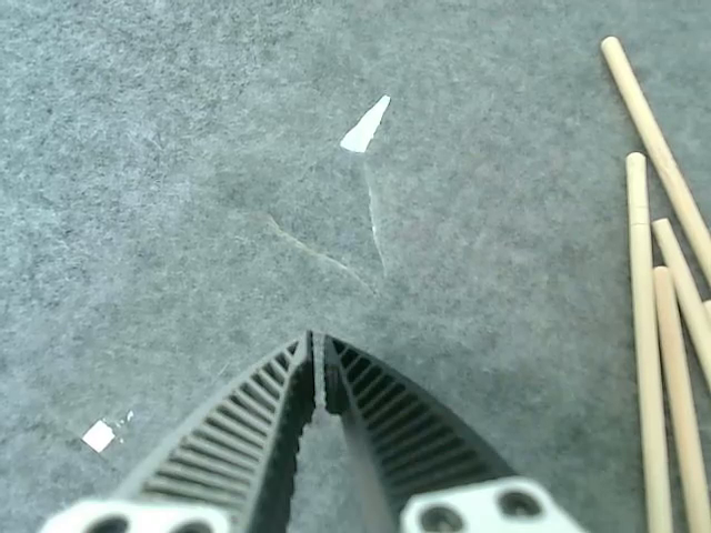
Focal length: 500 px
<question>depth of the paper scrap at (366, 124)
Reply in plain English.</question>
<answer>The paper scrap at (366, 124) has a depth from the camera of 180 millimeters.</answer>
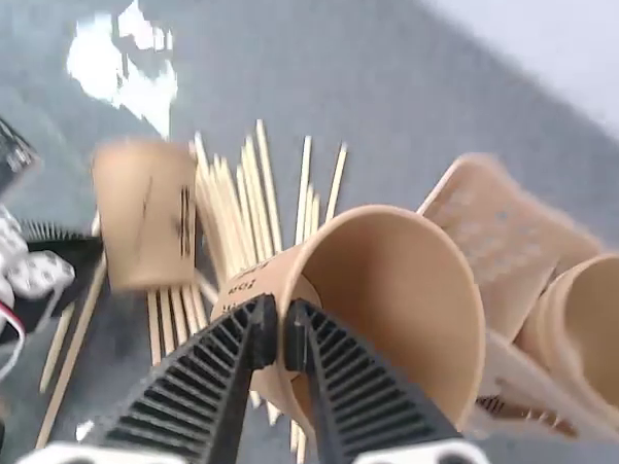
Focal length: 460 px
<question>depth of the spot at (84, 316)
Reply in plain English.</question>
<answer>The spot at (84, 316) has a depth from the camera of 335 millimeters.</answer>
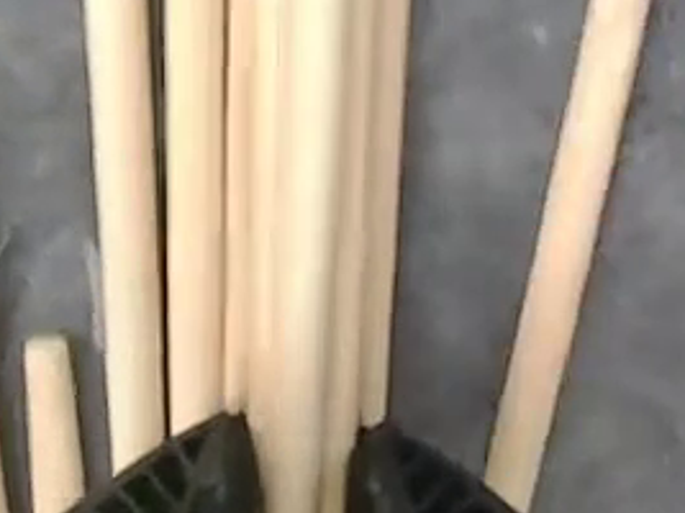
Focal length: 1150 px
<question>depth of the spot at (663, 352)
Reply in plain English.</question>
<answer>The spot at (663, 352) has a depth from the camera of 124 millimeters.</answer>
